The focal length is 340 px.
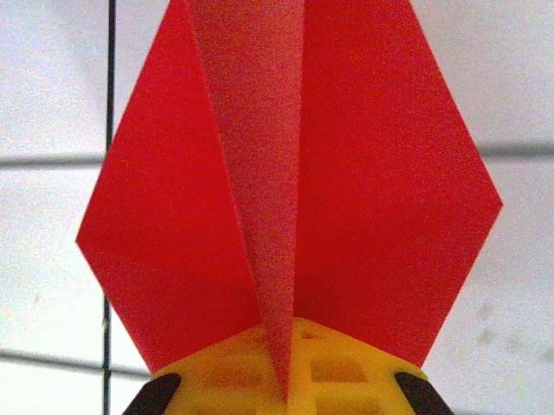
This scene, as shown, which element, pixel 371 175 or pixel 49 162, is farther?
pixel 49 162

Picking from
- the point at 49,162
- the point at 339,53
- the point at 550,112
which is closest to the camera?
the point at 339,53

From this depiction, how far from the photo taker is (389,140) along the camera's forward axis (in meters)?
0.079

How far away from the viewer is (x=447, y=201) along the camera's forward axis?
0.266 ft

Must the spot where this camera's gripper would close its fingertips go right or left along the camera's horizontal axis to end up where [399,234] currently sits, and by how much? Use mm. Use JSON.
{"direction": "right", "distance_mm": 27}

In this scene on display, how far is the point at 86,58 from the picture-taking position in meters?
0.166

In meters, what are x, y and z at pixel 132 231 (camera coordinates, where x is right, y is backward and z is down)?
(-0.034, -0.080, 0.005)

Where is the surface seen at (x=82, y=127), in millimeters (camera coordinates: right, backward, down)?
(-95, -166, -41)

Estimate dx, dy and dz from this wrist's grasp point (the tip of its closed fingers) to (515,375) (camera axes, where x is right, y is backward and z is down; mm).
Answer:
(85, -31, 26)

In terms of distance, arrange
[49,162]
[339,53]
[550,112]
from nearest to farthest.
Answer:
[339,53] → [550,112] → [49,162]

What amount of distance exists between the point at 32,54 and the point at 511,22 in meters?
0.217

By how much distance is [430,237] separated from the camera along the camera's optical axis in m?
0.082

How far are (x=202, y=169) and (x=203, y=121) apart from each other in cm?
1.1

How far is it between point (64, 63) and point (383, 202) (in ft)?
0.568

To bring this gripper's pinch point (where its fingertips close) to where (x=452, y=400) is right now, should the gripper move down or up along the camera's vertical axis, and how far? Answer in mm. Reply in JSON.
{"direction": "down", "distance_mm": 38}

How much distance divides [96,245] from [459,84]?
134 mm

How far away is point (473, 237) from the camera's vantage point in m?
0.084

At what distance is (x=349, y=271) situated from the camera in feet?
0.271

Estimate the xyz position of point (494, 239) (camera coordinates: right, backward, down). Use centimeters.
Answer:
(8.1, -12.5, 1.0)

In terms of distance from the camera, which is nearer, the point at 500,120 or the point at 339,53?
the point at 339,53

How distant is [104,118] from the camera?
16.3 cm

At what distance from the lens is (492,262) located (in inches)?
4.94

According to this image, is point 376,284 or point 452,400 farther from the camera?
point 452,400

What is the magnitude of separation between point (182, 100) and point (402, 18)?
5.4 centimetres

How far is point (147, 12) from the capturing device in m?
0.158

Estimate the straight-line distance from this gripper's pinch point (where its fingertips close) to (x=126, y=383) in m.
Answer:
0.110

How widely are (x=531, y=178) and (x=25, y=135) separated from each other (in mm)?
229
